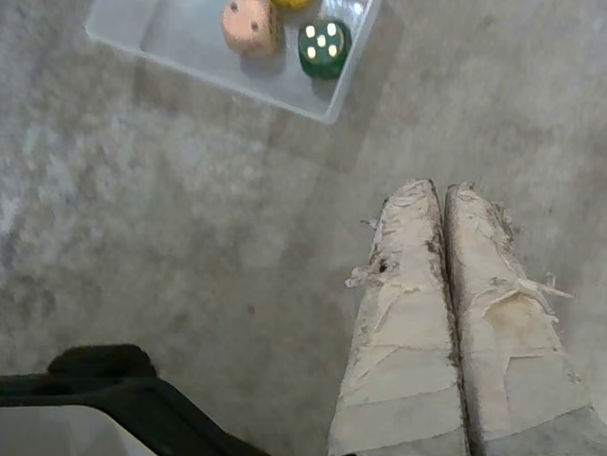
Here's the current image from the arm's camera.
Q: If I'm looking through this camera, how far away is the surface at (115, 149)?
A: Around 25.5 inches.
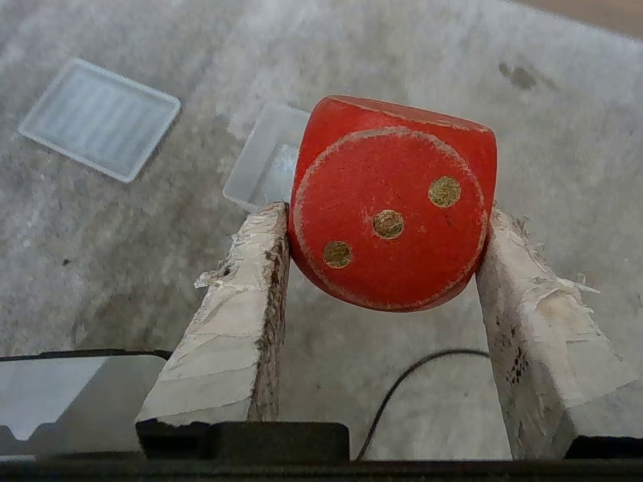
Q: If I'm looking through this camera, how far away is the surface at (72, 298)?
A: Around 28.9 inches.
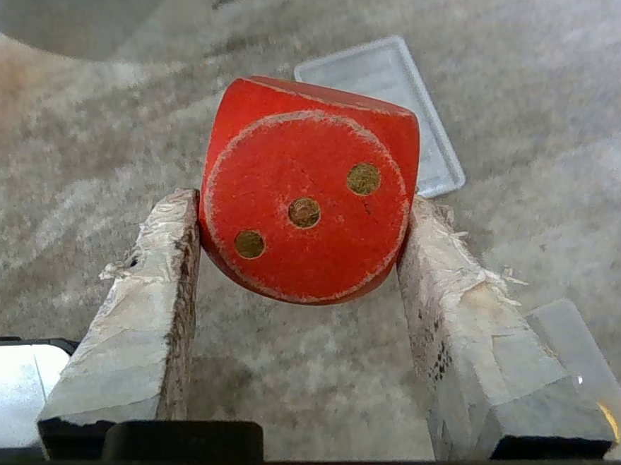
Q: If I'm looking through this camera, how far away is the surface at (526, 101)?
A: Around 28.9 inches.
